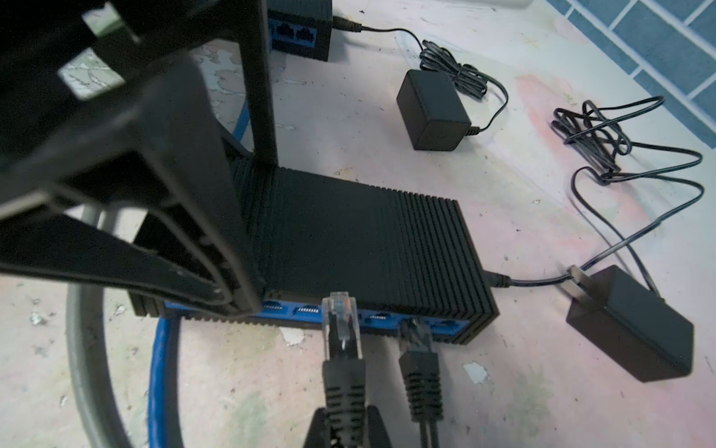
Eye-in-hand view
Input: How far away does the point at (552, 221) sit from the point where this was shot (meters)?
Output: 0.228 meters
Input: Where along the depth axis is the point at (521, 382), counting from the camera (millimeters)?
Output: 157 millimeters
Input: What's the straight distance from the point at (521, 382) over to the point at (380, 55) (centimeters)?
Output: 25.4 centimeters
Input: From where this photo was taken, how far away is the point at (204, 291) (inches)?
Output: 3.7 inches
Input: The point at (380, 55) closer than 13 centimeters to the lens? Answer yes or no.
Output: no
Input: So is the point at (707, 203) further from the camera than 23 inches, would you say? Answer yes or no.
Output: no
